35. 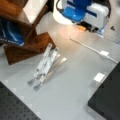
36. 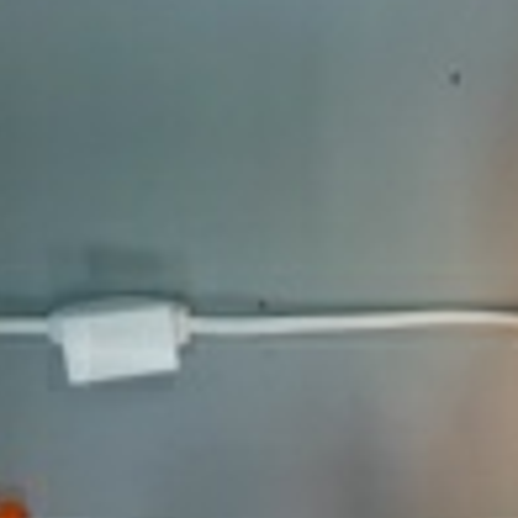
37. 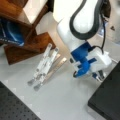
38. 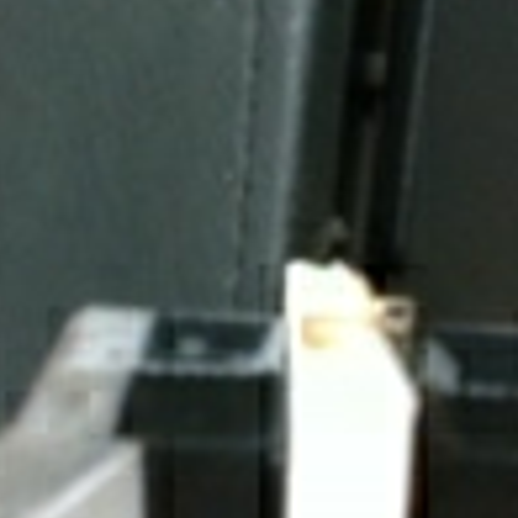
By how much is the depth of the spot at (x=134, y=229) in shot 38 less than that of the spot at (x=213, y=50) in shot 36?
8.8 cm.

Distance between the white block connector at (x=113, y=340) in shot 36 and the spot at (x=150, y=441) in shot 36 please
7.1 cm.

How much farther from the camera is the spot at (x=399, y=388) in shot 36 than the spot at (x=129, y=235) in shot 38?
13.6 cm.

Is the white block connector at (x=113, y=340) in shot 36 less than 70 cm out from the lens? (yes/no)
Yes.

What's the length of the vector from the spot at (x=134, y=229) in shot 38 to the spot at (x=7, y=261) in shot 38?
3.7 cm.

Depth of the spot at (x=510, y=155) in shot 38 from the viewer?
12.6 cm.

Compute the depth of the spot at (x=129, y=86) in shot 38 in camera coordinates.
20.9 cm.

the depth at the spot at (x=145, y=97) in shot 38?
21.0 cm.

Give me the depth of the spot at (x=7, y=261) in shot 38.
22.8 cm.

